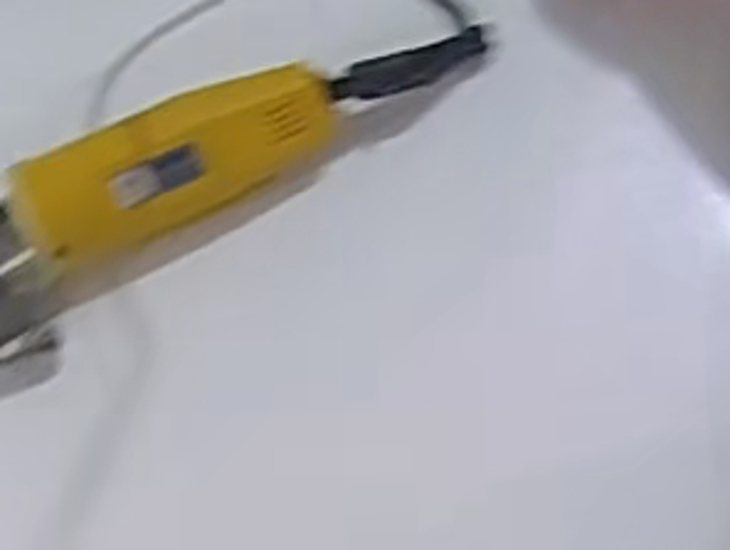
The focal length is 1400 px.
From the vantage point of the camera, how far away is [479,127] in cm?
76.6

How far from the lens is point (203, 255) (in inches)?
28.98

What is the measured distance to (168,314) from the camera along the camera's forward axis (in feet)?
2.381

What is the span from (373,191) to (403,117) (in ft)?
0.143

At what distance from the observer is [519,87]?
2.523 feet

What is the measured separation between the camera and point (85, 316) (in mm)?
719

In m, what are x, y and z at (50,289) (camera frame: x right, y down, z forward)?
(-0.162, 0.008, 0.714)

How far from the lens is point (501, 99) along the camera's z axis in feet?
2.522

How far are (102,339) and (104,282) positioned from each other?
3.0 centimetres

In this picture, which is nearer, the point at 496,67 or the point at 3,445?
the point at 3,445

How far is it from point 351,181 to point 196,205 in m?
0.087

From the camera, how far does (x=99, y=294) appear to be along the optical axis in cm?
72.5

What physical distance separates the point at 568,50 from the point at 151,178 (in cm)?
23.9

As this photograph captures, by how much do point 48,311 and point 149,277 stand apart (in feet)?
0.182

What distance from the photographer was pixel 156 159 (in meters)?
0.710

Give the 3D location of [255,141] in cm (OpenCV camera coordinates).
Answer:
(-5.7, -6.9, 72.7)

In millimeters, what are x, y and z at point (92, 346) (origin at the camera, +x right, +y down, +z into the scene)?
(-140, 37, 713)

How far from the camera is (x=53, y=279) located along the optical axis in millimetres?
712

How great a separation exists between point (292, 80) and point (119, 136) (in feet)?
0.315
